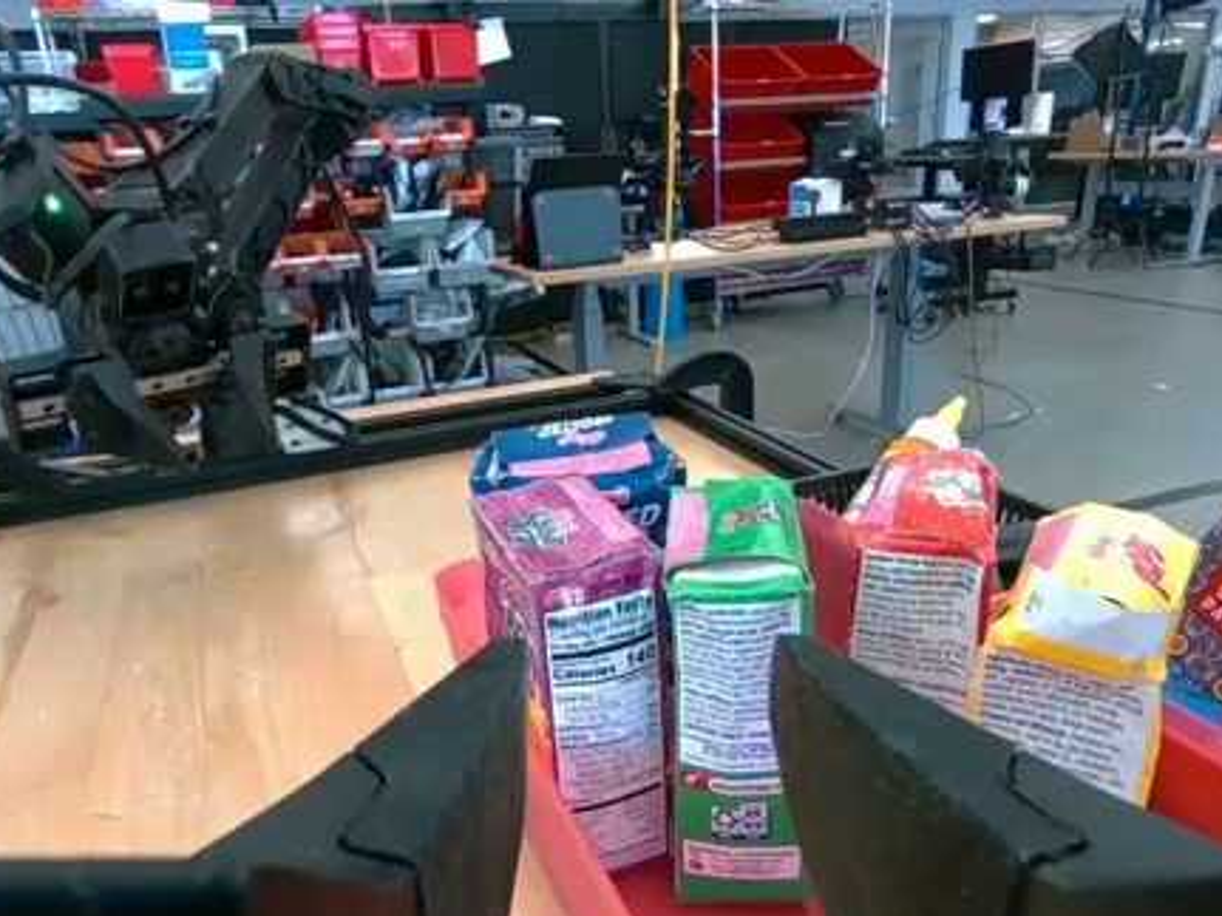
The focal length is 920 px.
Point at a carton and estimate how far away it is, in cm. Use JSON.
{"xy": [738, 577], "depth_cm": 23.8}
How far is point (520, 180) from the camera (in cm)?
197.7
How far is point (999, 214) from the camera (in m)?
2.46
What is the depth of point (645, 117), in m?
3.54
